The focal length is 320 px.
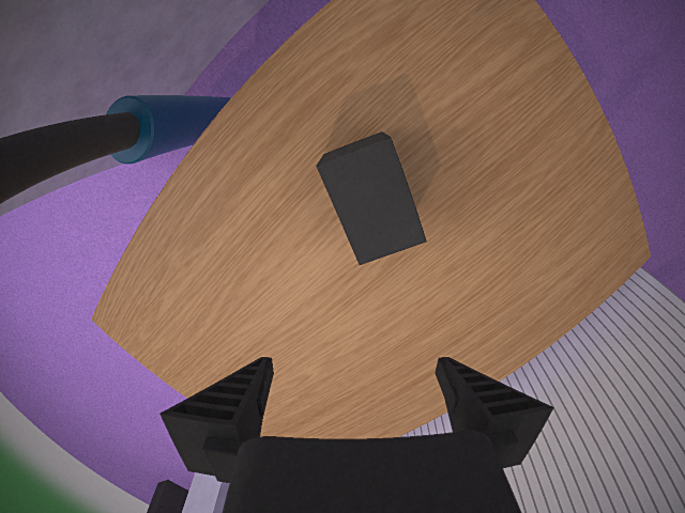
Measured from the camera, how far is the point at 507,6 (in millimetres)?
261

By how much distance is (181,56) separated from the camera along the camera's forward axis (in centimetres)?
63.8

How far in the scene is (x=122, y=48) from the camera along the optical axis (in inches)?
16.78

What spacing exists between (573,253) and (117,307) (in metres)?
0.750

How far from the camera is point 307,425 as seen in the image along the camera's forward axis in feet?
1.875

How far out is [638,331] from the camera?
1.315ft

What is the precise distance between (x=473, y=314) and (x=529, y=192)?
194mm

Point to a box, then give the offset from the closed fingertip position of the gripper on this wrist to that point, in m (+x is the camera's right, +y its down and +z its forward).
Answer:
(371, 198), offset (0.021, -0.102, 0.155)

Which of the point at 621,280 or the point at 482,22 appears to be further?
the point at 621,280

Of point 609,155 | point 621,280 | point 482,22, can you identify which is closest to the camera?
point 482,22

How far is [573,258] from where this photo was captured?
0.399m

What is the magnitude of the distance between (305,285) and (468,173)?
0.835 feet

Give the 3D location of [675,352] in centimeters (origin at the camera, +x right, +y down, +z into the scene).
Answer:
(56.1, 16.1, 31.2)

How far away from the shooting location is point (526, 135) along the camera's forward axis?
33.0 centimetres

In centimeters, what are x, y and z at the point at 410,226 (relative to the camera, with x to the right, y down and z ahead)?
(6.5, -2.9, 30.0)

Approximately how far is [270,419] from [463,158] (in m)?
0.567

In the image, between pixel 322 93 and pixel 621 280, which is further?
pixel 621 280

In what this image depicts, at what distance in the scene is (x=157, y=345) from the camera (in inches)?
19.50
